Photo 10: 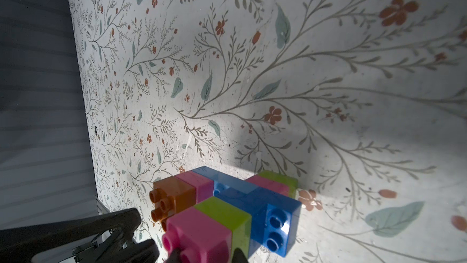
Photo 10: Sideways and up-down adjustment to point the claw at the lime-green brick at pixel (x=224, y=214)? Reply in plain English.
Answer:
The offset is 0.3 inches right and 0.5 inches up.
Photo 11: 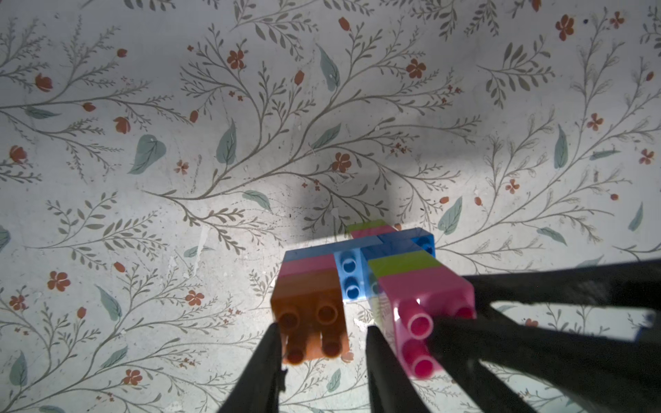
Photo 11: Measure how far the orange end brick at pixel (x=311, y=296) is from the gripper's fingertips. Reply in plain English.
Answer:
Close to 0.7 inches.
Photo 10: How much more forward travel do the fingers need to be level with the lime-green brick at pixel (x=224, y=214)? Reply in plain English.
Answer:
Approx. 0.7 inches.
